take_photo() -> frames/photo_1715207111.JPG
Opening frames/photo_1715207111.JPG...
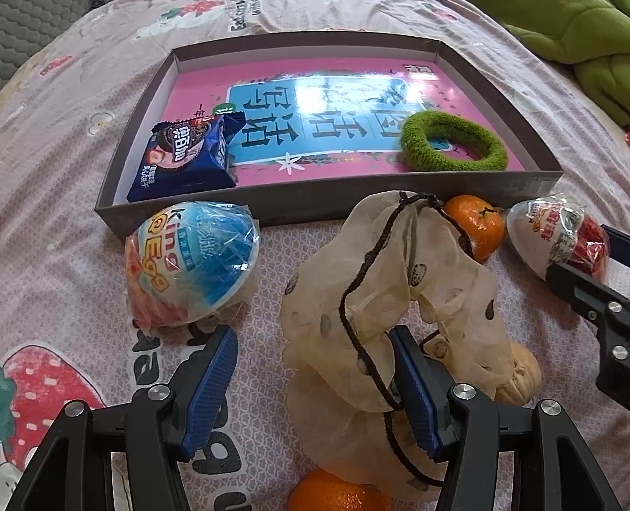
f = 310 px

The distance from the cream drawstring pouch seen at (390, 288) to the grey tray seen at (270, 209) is 8.4 cm.
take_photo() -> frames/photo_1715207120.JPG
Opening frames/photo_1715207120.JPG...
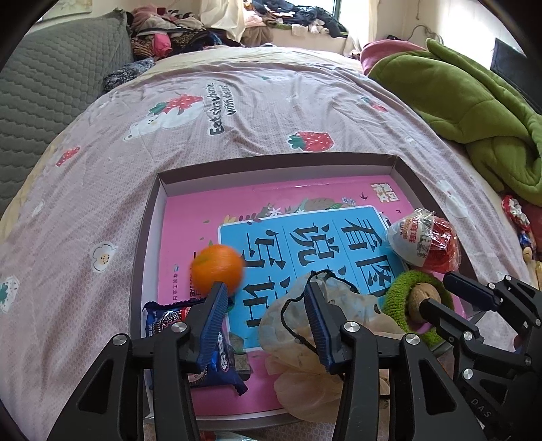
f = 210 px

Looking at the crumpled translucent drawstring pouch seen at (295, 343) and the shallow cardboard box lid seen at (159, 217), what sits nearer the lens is the crumpled translucent drawstring pouch.
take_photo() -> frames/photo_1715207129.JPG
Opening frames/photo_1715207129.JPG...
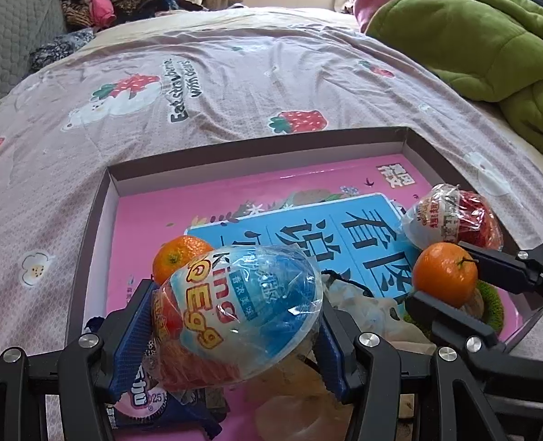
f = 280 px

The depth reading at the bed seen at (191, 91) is 35.5 cm.
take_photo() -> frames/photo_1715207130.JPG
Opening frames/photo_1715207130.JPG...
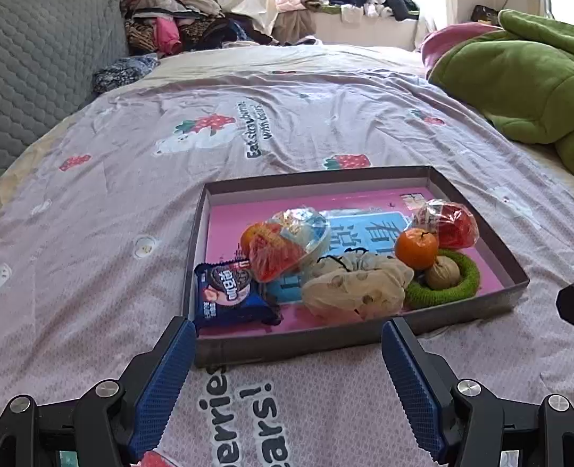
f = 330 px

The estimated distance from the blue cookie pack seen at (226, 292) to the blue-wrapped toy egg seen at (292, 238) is 6.8 cm.
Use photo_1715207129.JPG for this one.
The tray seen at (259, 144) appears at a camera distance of 23.7 cm.
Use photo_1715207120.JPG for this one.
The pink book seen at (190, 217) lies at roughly 19.7 cm from the camera.
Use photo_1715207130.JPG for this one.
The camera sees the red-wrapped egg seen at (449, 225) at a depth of 28.2 cm.
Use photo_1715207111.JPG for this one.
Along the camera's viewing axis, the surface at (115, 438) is 5.8 cm out.
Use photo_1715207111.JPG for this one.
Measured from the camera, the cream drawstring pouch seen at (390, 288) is 9.2 cm away.
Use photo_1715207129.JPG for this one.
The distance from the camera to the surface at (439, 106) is 38.3 cm.
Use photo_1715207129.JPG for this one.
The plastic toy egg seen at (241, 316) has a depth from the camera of 8.1 cm.
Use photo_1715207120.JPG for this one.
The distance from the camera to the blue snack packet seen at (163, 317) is 12.0 cm.
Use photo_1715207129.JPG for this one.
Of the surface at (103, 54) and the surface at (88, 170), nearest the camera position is the surface at (88, 170).
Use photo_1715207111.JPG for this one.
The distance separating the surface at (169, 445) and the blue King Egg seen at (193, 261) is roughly 6.6 cm.
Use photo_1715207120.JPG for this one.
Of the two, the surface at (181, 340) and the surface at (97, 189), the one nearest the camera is the surface at (181, 340).
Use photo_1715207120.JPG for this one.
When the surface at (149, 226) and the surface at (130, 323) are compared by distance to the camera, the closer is the surface at (130, 323).
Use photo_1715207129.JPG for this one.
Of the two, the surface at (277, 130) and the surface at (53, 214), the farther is the surface at (277, 130).
